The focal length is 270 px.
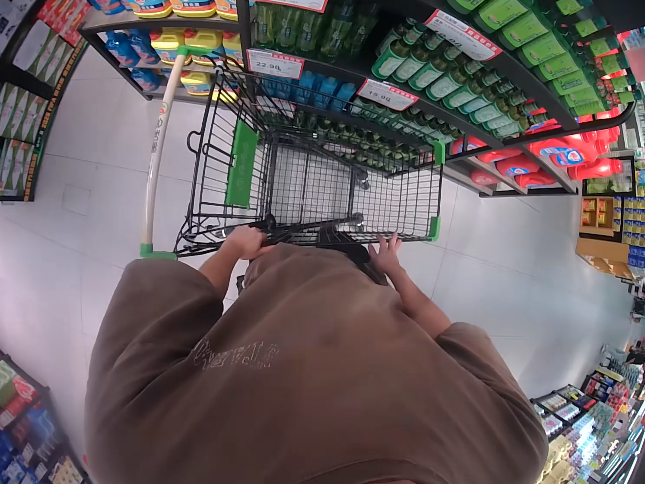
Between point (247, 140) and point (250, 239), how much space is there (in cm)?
33.9

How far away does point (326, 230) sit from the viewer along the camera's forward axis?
154.5 cm

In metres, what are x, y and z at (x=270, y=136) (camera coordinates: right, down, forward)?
(-0.208, -0.424, 1.004)

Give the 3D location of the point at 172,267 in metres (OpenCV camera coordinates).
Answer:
(-0.202, 0.034, 0.317)

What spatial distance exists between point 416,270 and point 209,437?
1.702 meters

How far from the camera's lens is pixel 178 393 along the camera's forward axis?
6.04 inches

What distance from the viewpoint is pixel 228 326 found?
0.261m

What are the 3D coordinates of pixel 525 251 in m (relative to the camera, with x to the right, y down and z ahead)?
(1.589, 0.075, 1.643)

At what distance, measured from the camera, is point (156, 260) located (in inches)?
12.41

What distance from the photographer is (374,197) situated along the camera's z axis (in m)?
1.473

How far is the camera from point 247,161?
31.67 inches

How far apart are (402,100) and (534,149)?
1.978 ft

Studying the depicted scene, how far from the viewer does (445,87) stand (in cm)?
50.9

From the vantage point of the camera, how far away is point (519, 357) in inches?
75.28

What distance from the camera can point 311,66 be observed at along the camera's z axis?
571 millimetres
